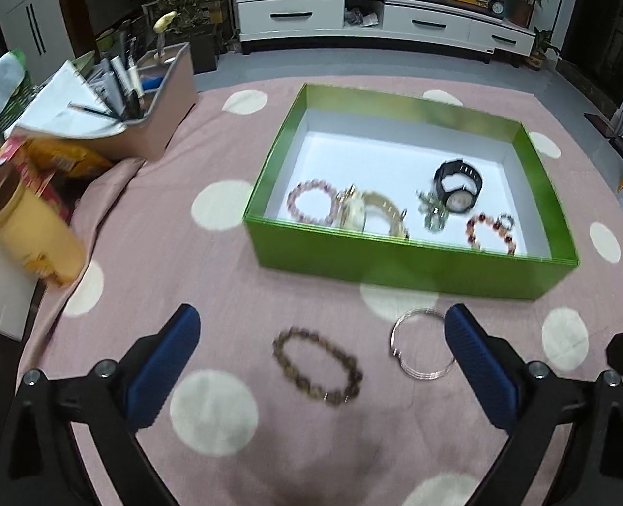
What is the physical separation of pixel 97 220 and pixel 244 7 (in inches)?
62.32

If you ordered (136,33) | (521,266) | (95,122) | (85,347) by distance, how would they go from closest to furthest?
(521,266), (85,347), (95,122), (136,33)

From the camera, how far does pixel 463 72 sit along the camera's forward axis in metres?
1.416

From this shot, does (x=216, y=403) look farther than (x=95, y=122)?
No

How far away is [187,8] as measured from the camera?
119.7 cm

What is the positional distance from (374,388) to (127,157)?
0.387 meters

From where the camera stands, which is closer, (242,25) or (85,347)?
(85,347)

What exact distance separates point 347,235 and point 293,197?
12.2 cm

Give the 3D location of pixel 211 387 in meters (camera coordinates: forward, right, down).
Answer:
(0.211, -0.078, 0.107)

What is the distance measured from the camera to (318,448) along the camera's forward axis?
0.616 ft

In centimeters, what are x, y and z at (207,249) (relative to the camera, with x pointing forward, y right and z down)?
(27.7, -9.9, -0.2)

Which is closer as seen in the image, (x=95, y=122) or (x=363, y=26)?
(x=95, y=122)

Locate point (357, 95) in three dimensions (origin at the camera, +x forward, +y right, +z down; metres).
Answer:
(0.307, 0.052, -0.177)

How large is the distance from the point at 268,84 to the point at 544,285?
18.39 inches

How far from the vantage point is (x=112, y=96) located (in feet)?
0.962

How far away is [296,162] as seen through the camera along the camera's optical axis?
0.334 metres

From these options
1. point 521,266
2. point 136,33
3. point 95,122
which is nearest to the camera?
point 521,266

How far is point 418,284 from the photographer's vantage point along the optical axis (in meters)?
0.240

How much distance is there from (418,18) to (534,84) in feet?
3.266

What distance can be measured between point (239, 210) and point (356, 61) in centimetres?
153.6

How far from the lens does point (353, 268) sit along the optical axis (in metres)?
0.235

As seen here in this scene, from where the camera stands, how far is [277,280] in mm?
261

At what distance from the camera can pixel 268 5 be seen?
121.0 centimetres
